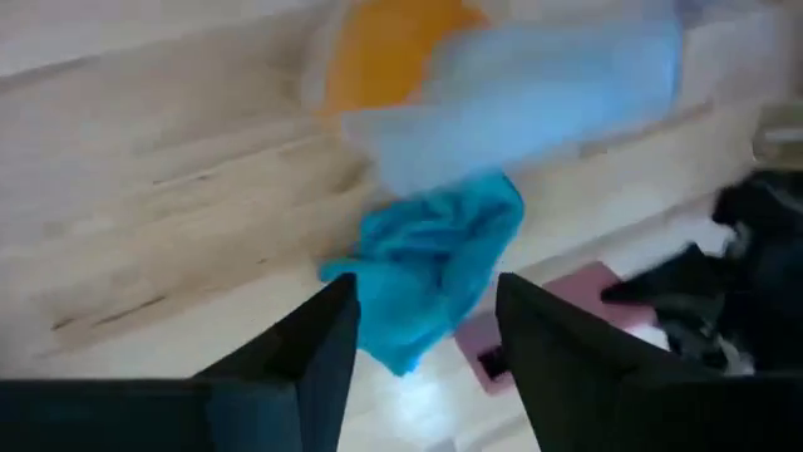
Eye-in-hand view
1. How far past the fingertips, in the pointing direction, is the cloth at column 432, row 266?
~22.6 cm
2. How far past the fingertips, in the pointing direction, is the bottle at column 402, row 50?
~24.9 cm
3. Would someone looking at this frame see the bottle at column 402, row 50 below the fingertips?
No
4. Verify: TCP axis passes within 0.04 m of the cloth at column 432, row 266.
No
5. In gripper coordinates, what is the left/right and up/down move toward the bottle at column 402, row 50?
1.0 cm left; 7.3 cm up
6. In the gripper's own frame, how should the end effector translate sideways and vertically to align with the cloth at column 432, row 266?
1.7 cm right; 10.2 cm down
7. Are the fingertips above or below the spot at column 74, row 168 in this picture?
Below
